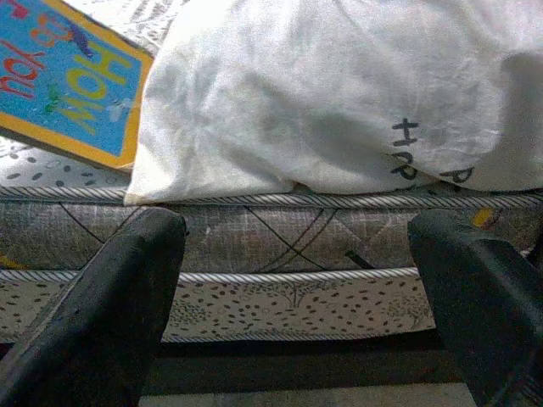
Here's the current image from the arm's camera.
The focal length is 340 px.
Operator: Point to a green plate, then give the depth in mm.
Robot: I can't find the green plate in this picture.
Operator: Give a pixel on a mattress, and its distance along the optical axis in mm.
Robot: column 280, row 229, 270 millimeters
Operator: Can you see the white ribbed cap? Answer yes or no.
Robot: No
